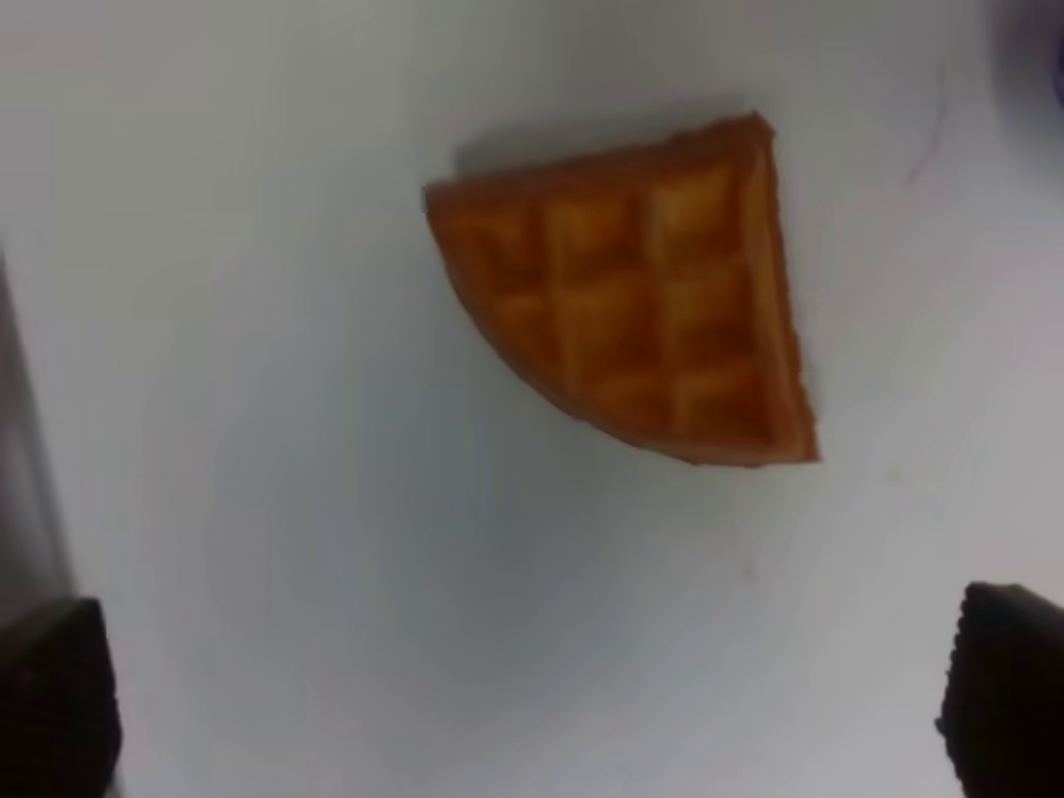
The physical width of the wedge comes out to 7.2 cm.
By my estimate, the wedge is 23.1 cm from the camera.
